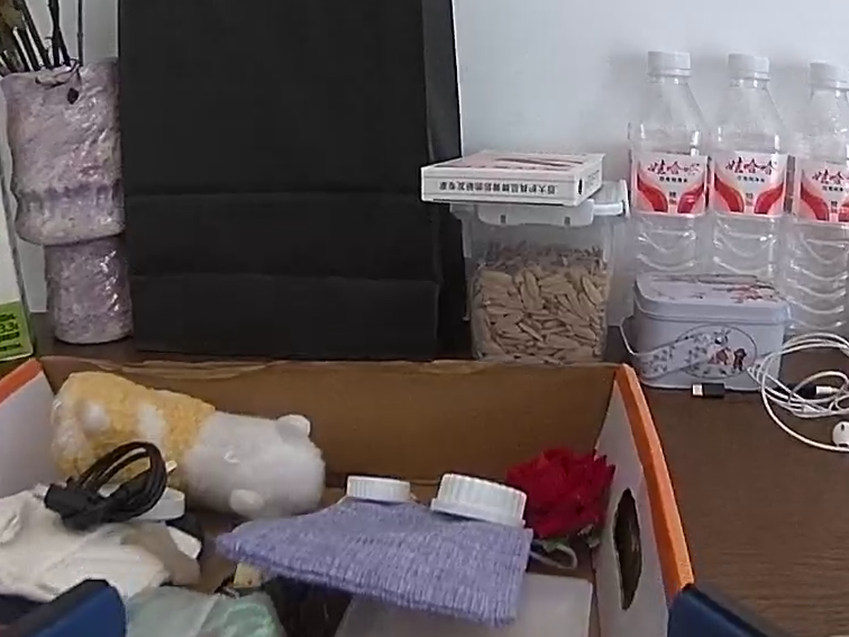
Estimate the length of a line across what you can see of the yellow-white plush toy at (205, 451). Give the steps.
True size: about 12.9 cm
Edge pixels: (52, 417), (324, 478)
Size in pixels = sqrt((324 - 52)^2 + (478 - 417)^2) = 279 px
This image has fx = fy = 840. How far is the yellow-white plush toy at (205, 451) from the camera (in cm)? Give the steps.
Distance from the camera = focal length * true size / size in pixels = 840 * 12.9 / 279 = 38.8 cm
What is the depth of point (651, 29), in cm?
58.2
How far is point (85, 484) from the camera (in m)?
0.350
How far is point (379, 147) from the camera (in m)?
0.559
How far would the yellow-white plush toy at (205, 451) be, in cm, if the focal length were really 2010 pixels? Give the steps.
Distance from the camera = focal length * true size / size in pixels = 2010 * 12.9 / 279 = 92.9 cm
